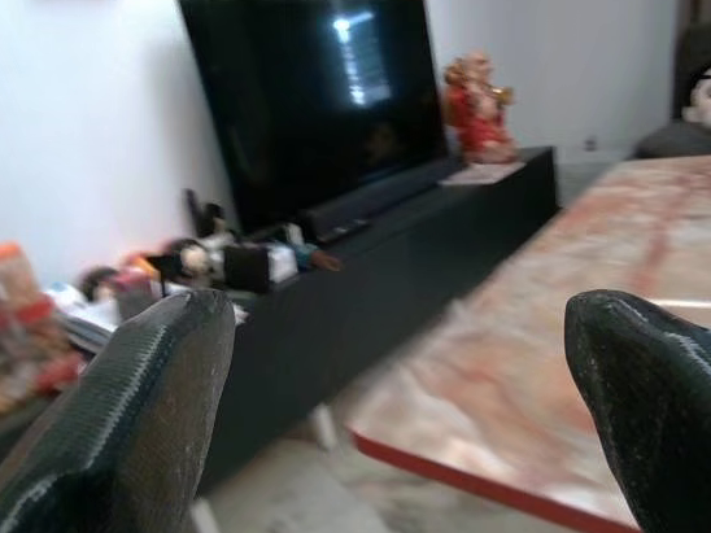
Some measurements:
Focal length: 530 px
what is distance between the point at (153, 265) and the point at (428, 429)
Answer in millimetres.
748mm
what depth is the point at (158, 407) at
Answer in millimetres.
65mm
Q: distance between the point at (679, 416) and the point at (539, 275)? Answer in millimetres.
501mm
